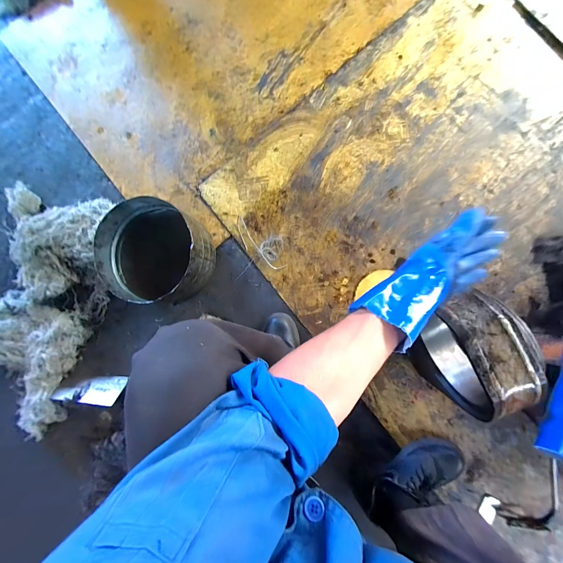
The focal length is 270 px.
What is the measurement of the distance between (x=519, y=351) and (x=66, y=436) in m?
1.179

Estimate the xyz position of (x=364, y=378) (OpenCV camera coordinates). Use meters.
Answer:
(0.094, 0.111, 0.302)

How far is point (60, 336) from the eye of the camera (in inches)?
29.02

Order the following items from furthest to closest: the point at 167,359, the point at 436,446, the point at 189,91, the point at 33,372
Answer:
1. the point at 189,91
2. the point at 33,372
3. the point at 436,446
4. the point at 167,359

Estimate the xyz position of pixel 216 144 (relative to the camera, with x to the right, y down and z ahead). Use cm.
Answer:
(-19.2, -40.6, 78.8)

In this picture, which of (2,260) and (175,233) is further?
(2,260)

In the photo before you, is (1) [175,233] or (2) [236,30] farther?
(2) [236,30]

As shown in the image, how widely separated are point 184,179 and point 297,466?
2.583 feet

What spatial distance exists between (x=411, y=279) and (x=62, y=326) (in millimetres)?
862

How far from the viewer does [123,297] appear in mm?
626

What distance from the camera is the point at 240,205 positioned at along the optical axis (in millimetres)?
768

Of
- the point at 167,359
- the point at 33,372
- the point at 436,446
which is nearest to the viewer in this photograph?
the point at 167,359

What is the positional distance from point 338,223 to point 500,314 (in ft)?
1.425

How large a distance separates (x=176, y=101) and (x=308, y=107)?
0.405 metres

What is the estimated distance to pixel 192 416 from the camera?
0.242 metres

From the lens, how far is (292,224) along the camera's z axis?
75.1cm

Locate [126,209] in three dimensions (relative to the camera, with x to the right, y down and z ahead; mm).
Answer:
(-405, -187, 694)

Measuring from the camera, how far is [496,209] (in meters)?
0.710

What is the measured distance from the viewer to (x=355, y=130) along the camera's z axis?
2.477ft

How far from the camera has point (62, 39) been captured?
0.862 meters

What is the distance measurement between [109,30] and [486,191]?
125.1 cm

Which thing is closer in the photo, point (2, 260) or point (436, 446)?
point (436, 446)

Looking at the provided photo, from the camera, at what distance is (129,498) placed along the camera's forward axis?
0.183 metres
